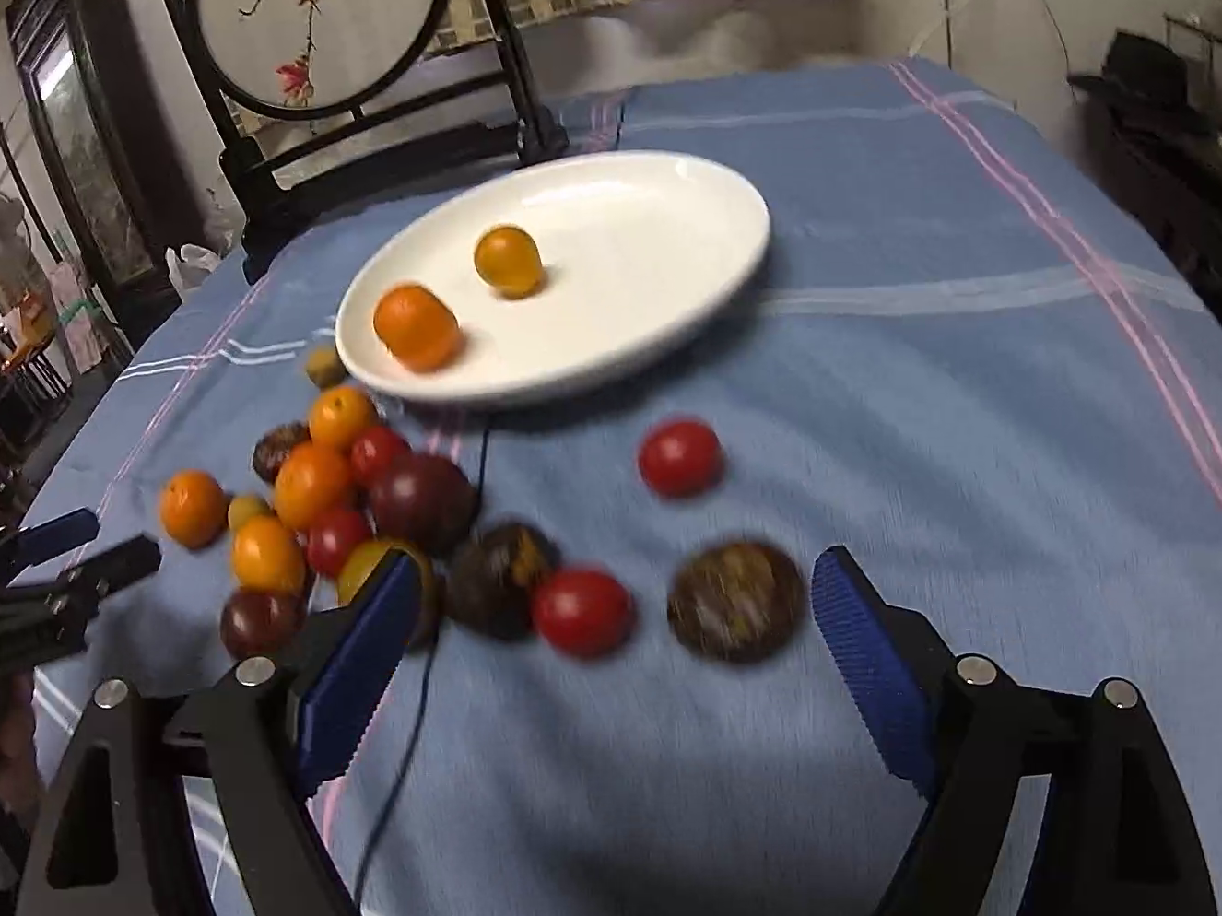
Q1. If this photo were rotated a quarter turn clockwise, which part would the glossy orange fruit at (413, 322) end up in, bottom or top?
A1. top

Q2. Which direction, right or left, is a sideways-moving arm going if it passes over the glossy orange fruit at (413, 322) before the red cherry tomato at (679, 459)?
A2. right

